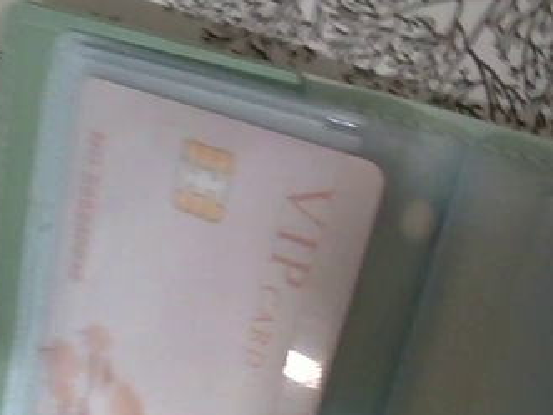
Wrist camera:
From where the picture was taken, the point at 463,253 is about 95 mm away.
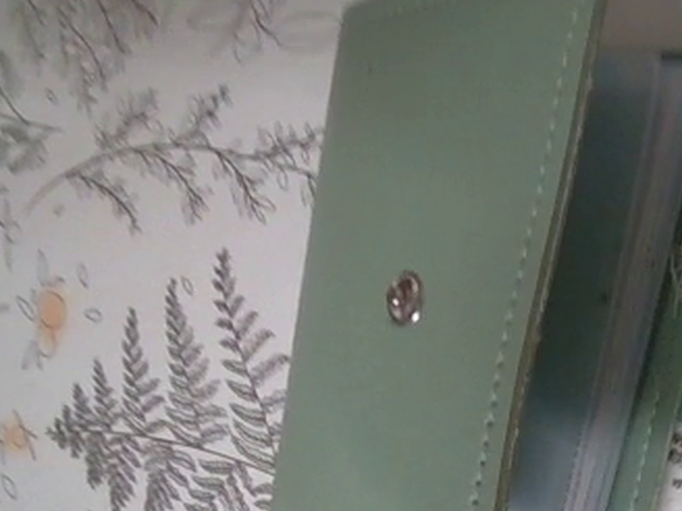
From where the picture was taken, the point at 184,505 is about 212 mm away.
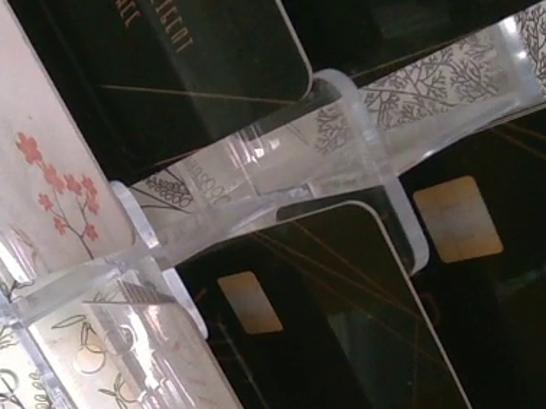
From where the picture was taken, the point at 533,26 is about 197 mm away.
